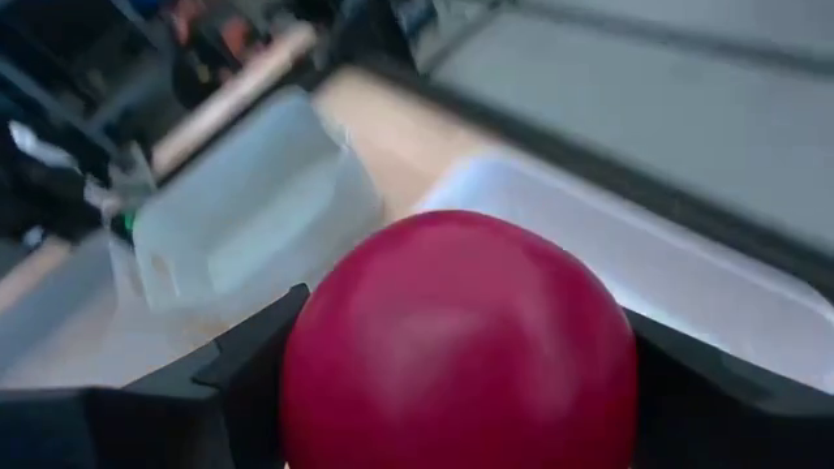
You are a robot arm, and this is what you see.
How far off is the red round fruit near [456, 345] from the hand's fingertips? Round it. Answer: 0.05 metres.
